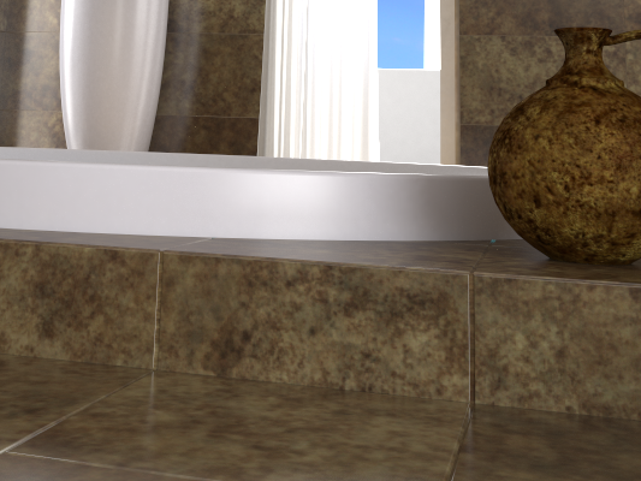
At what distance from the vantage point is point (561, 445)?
3.26 feet

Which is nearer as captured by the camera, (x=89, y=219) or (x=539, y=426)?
(x=539, y=426)

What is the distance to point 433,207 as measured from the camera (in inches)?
58.3

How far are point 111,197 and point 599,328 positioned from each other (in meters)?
0.61

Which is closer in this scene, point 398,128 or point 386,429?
point 386,429

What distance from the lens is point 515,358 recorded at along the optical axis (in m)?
1.12

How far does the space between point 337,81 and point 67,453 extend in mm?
3554

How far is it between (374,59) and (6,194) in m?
3.10

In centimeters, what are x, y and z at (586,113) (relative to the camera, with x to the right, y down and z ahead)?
(30, -14, 120)

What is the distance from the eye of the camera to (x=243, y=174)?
4.51 ft

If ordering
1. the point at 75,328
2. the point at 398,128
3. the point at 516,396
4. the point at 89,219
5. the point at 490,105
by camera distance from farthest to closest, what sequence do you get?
the point at 398,128 > the point at 490,105 > the point at 89,219 > the point at 75,328 > the point at 516,396

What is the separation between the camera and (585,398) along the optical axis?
1108 millimetres

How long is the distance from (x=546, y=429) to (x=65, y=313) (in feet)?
1.71

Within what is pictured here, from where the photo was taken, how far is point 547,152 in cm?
120

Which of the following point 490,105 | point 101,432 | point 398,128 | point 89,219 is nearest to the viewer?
point 101,432

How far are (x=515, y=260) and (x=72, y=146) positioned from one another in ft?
10.7

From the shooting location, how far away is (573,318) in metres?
1.10

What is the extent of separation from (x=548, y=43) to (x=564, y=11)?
14 centimetres

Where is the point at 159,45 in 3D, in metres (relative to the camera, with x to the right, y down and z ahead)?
(-0.66, -0.78, 4.27)

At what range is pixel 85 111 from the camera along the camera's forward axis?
418cm

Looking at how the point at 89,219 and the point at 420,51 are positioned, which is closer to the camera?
the point at 89,219

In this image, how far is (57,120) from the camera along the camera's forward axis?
4647mm

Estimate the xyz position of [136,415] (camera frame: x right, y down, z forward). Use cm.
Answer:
(-17, 15, 101)
